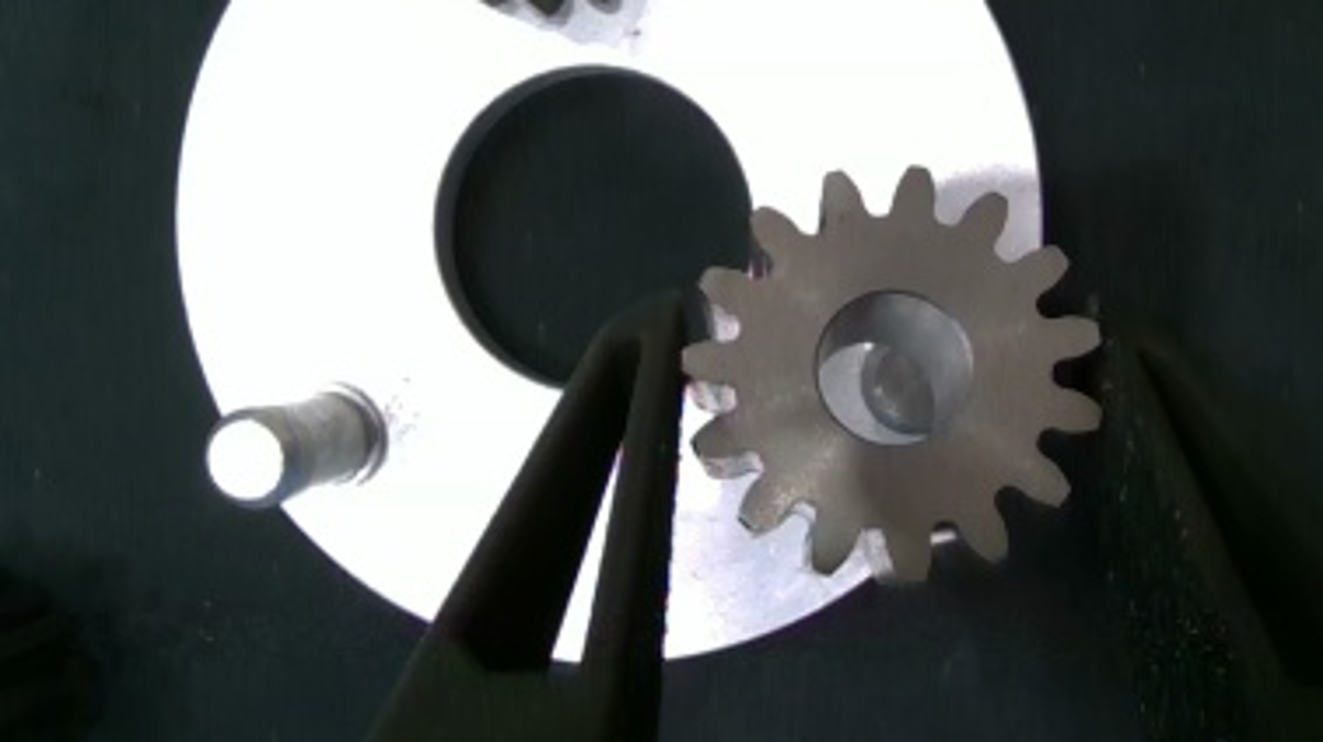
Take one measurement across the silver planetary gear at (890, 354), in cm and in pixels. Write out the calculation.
Real size ≈ 3.7 cm
Edges: (890, 208), (890, 572)
Size in the image = 572 - 208 = 364 px
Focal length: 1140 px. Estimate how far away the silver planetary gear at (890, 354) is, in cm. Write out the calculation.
Distance = focal length × real size / size in the image = 1140 × 3.7 / 364 = 11.6 cm
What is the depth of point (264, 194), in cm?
17.8
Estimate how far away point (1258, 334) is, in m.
0.18
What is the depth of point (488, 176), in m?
0.18
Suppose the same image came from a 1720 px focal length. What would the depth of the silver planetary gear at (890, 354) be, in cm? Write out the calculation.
Distance = focal length × real size / size in the image = 1720 × 3.7 / 364 = 17.5 cm
